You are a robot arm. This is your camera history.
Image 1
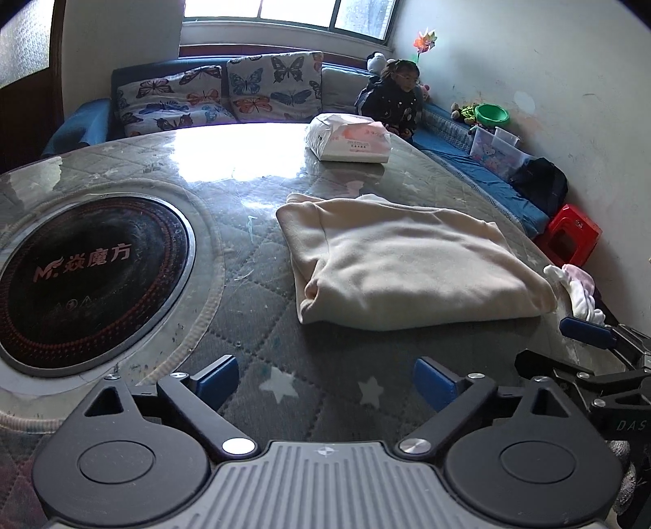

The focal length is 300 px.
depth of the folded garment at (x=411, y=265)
25.4 cm

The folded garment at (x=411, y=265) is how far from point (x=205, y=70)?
175.2 cm

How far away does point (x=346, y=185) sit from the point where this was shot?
39.1 cm

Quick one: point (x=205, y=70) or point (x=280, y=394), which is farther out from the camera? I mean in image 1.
point (x=205, y=70)

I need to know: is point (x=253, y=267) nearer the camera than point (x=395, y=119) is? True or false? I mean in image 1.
true

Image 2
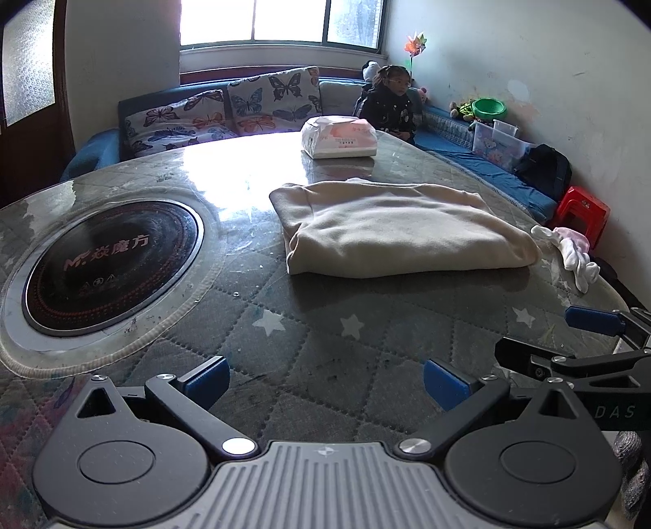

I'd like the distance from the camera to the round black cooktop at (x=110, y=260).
25.9 cm

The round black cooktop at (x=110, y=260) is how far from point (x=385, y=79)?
180.2 cm

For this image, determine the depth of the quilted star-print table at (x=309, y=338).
21.0 cm

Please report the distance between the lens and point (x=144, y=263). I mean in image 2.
25.9 cm

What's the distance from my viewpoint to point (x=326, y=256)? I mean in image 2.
23.6 cm

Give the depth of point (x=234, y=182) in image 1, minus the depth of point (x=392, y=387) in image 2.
16.1 cm

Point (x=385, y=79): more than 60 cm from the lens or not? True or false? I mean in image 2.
true

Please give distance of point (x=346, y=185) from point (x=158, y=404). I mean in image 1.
36.5 cm

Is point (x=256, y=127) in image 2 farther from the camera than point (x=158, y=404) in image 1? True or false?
true

